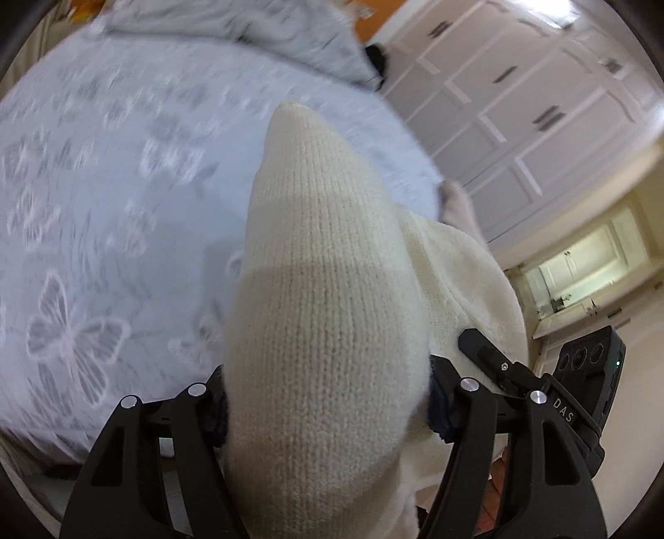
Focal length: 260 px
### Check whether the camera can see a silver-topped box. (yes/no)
no

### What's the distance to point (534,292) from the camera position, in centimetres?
The camera is 280.0 cm from point (534,292).

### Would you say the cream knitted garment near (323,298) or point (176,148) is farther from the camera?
Point (176,148).

